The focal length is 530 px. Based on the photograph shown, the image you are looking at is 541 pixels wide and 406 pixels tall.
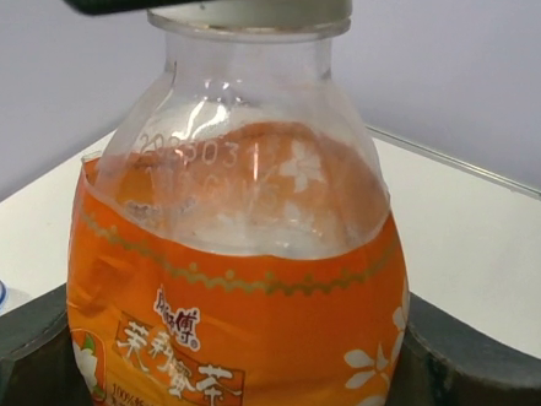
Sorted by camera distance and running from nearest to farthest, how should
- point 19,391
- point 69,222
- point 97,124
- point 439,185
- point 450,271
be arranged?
point 19,391
point 450,271
point 69,222
point 439,185
point 97,124

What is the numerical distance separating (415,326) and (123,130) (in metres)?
0.058

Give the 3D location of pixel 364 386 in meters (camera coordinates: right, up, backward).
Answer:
(0.014, -0.027, -0.080)

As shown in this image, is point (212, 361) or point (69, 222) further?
point (69, 222)

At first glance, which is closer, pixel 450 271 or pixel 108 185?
pixel 108 185

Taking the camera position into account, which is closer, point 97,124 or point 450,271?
point 450,271

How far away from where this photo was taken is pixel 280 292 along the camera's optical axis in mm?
70

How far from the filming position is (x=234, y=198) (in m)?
0.073

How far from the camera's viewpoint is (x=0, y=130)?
708 mm

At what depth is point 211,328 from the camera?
0.233 feet

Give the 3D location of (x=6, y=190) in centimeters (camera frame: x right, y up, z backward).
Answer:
(-38.2, 1.8, -75.9)

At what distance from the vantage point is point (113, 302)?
0.254 feet

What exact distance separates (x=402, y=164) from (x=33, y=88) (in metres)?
0.549

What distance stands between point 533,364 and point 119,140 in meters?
0.068

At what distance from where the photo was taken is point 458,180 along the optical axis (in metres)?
0.798

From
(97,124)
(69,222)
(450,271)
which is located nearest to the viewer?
(450,271)

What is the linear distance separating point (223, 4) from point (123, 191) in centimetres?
3.0

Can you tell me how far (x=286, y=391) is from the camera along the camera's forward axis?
74mm

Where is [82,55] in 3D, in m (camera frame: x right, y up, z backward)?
(-0.276, 0.216, -0.770)

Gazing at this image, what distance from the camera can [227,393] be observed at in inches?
2.90

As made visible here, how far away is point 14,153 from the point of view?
744 millimetres

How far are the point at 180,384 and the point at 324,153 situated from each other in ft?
0.126

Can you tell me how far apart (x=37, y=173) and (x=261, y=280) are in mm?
804
